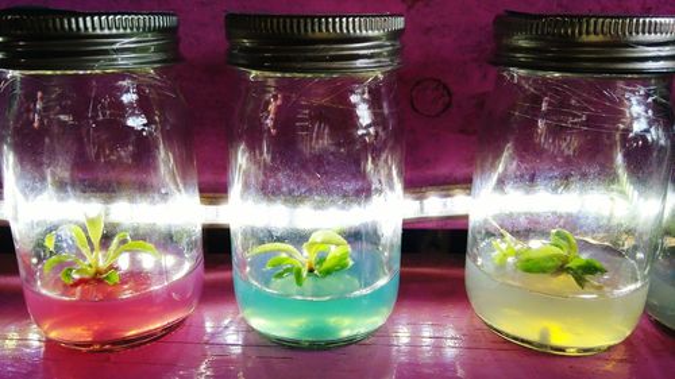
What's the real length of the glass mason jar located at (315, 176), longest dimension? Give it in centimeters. around 14.2cm
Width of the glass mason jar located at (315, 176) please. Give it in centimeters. Just about 7.3cm.
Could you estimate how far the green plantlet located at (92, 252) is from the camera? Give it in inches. 17.6in, roughly.
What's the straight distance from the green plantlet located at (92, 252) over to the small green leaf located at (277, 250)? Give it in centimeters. Around 8.2cm.
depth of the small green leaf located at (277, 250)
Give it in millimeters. 443mm from the camera.
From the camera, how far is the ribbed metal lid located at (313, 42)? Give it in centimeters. Looks like 38.1cm.
